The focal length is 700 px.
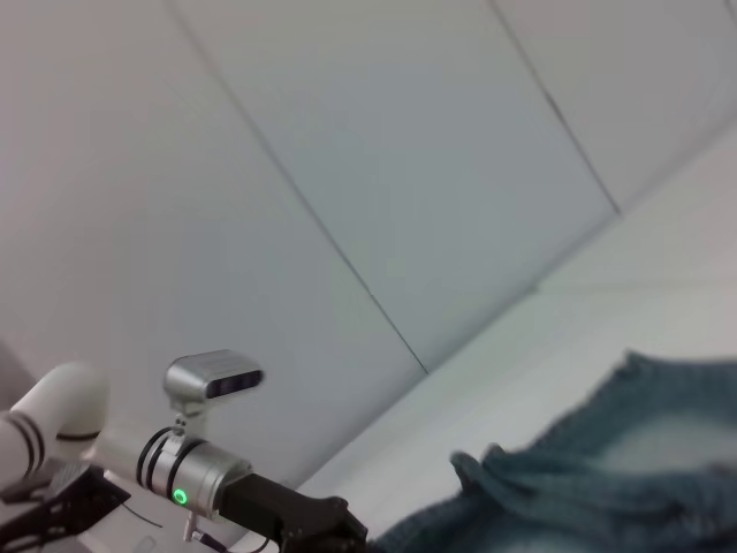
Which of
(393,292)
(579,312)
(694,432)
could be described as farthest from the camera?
(393,292)

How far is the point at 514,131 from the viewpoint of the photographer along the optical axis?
1.00 meters

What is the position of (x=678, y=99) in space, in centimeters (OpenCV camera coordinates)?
(46.1, -27.2, 107.0)

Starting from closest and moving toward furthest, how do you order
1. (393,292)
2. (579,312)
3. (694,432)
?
(694,432) < (579,312) < (393,292)

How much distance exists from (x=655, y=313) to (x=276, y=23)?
0.58m

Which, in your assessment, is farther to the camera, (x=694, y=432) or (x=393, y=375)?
(x=393, y=375)

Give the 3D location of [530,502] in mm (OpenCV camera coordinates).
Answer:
(115, 167, 523)

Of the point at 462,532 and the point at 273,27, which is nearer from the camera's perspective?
the point at 462,532

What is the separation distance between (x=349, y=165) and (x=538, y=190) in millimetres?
283

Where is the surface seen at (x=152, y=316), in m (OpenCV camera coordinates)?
(-0.276, 0.047, 0.866)

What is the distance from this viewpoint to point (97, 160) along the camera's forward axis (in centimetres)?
84.8

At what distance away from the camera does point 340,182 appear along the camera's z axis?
93.5 cm

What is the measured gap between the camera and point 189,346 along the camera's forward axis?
0.88 m

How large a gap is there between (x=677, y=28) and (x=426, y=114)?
1.399 ft

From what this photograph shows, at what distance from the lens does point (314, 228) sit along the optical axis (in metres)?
0.93

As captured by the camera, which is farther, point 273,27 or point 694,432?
point 273,27

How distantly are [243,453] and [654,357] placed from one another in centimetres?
52.2

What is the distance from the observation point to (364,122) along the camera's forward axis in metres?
0.94

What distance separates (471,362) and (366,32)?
0.46 metres

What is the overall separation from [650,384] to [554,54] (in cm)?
59.8

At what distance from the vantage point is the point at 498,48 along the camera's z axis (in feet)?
3.25

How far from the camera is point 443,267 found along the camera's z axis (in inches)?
38.48

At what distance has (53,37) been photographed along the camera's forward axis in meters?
0.83
